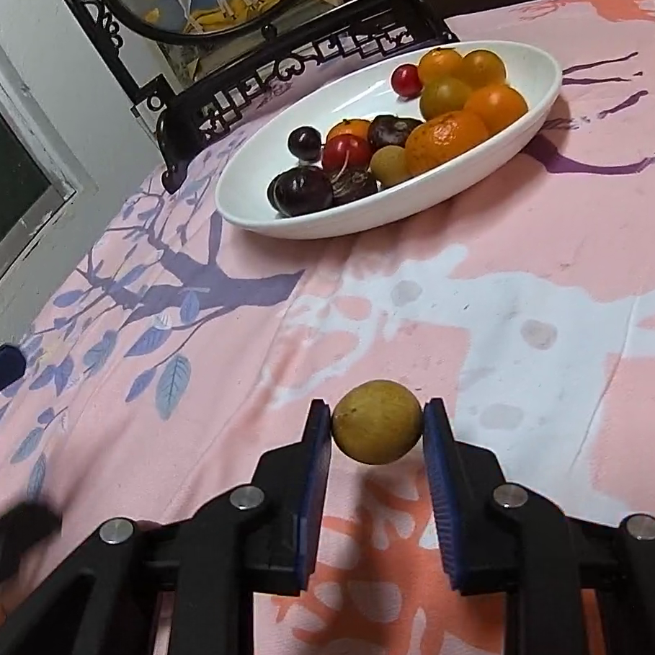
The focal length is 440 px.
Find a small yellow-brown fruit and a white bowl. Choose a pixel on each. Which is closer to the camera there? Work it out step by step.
Small yellow-brown fruit: at (377, 422), depth ≈ 11.6 cm
White bowl: at (315, 224), depth ≈ 21.5 cm
Comparison: 11.6 < 21.5
Answer: small yellow-brown fruit
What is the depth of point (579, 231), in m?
0.185
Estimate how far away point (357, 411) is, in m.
0.118
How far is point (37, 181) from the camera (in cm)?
107.9
